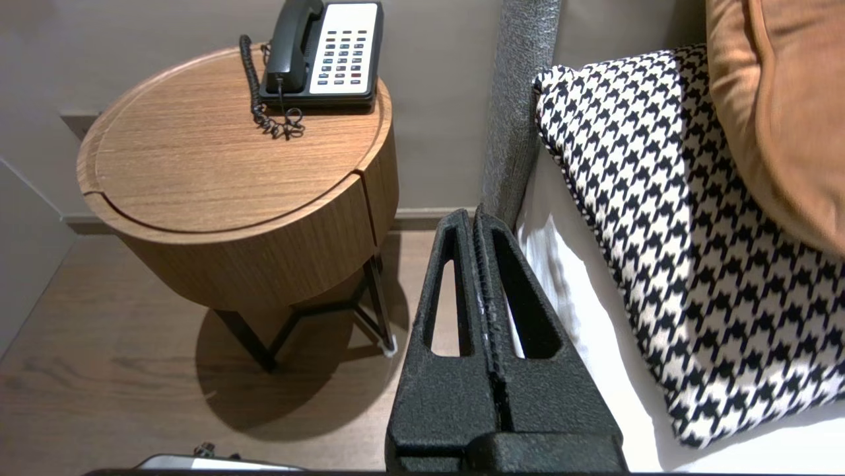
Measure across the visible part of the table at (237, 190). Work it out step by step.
Actual size ≈ 57.1 cm
Edges: (226, 48), (252, 358)
Apparent size = sqrt((252 - 226)^2 + (358 - 48)^2) = 311 px
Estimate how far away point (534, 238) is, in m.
0.559
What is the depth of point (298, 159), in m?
0.522
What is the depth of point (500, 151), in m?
0.619
